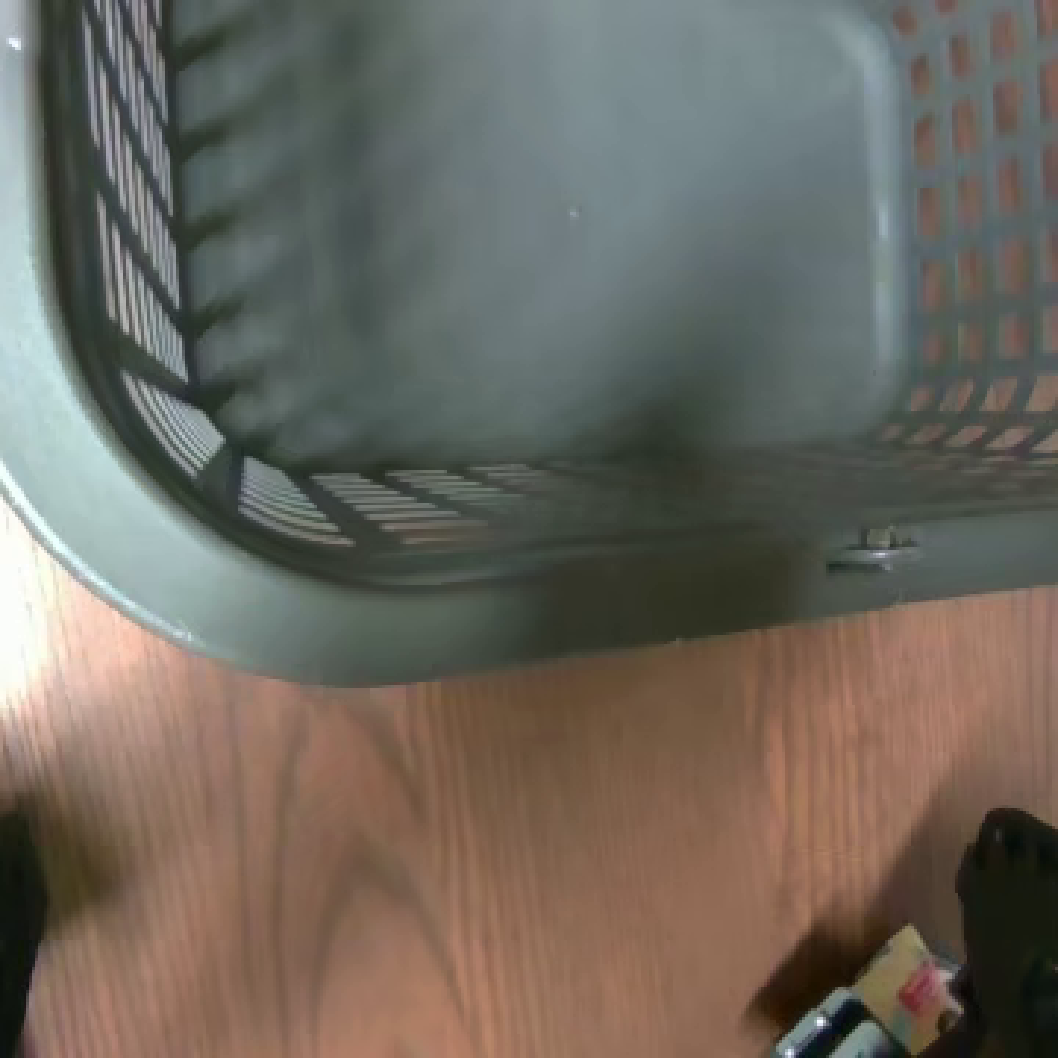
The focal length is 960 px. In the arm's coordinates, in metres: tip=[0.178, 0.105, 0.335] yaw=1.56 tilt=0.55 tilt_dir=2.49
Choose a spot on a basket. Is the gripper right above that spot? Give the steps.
Basket: at (530, 327)
Going straight down, the gripper lands at: (329, 703)
Gap right in the picture: about 0.133 m
Gap up in the picture: about 0.118 m
Picture right, in the arm's axes = (cos(yaw), sin(yaw)) = (cos(1.56), sin(1.56)) = (0.011, 1.000)
Picture up, in the arm's axes = (-sin(yaw), cos(yaw)) = (-1.000, 0.011)
Move = gap right * picture right + gap up * picture up = 0.133 * (0.011, 1.000) + 0.118 * (-1.000, 0.011) = (-0.117, 0.134) m
Target = tip + move = (0.178, 0.105) + (-0.117, 0.134) = (0.061, 0.239) m
Length of the move = sqrt((-0.117)^2 + 0.134^2) = 0.178 m
Lined up (within 0.02 m)? 0.178 >= 0.02, so no
